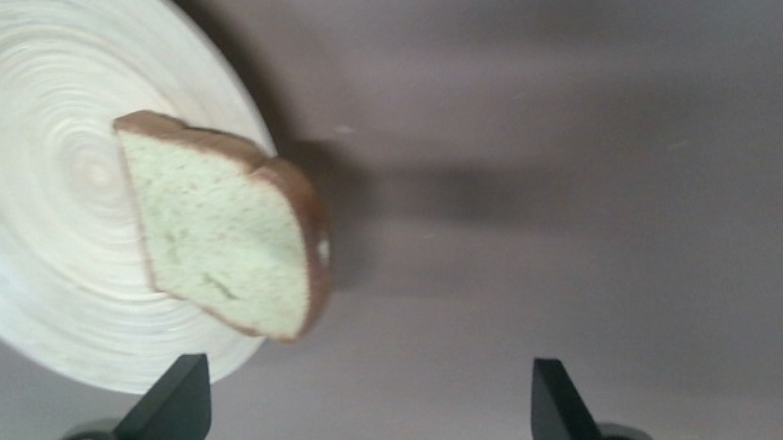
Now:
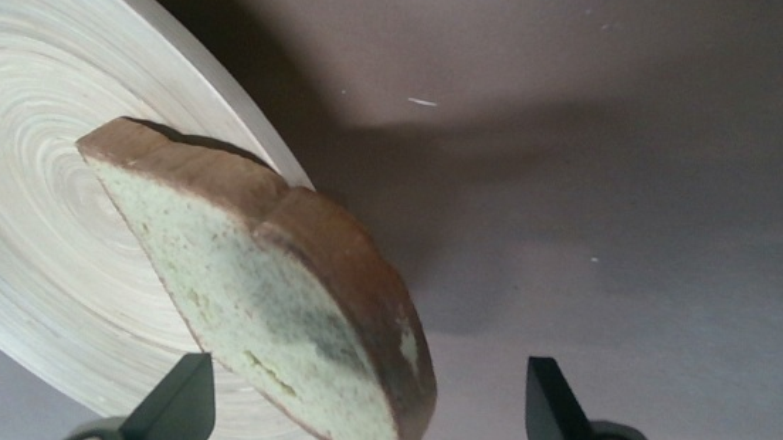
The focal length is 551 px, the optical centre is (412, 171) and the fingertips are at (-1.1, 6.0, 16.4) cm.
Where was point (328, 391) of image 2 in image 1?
[266, 283]
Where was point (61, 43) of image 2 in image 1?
[122, 56]
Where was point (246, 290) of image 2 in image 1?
[227, 216]
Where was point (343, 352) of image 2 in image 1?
[287, 248]
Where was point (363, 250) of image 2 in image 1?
[311, 191]
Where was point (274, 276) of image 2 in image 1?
[255, 202]
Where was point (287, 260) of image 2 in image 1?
[269, 189]
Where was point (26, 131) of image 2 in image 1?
[53, 110]
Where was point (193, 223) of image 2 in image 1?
[203, 173]
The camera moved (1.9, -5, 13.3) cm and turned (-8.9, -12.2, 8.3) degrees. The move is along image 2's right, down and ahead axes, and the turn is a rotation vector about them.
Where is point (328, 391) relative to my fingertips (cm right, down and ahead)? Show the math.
Match in image 1: (266, 283)
Lens distortion: small
Without the rotation = (266, 283) rotated by (8.9, 12.2, -8.3) degrees = (399, 204)
Parallax in y = 204 − 391 = -187 px
Pixels from centre = 204 − 171 = 33 px
Depth = (focal length × move down − pixels from centre × move ahead) / parallax = (551 × (-5) − 33 × 13.3) / (-187) = (-2755 − 438.9) / (-187) = -3193.9 / (-187) = 17.1 cm
Right of the camera = (x − centre x) × depth / focal length = (328 − 412) × 17.1 / 551 = -2.6 cm
Down from the camera = (y − centre y) × depth / focal length = (391 − 171) × 17.1 / 551 = 6.8 cm
Offset = (right, down, depth) − fingertips = (-2.6, 6.8, 17.1) − (-1.1, 6.0, 16.4) = (-1.5, 0.8, 0.7) cm
Between the fingers? maybe
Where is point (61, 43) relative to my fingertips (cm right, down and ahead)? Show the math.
Match in image 1: (122, 56)
Lens distortion: small
Without the rotation = (122, 56) rotated by (8.9, 12.2, -8.3) degrees = (232, 11)
Parallax in x = 232 − 61 = 171 px
Pixels from centre = 232 − 412 = -180 px
Depth = (focal length × move right − pixels from centre × move ahead) / parallax = (551 × 1.9 − (-180) × 13.3) / 171 = (1046.9 − (-2394)) / 171 = 3440.9 / 171 = 20.1 cm
Right of the camera ≈ -13.0 cm
Down from the camera ≈ -4.7 cm
Offset = (right, down, depth) − fingertips = (-13.0, -4.7, 20.1) − (-1.1, 6.0, 16.4) = (-11.9, -10.7, 3.7) cm
Between the fingers? no
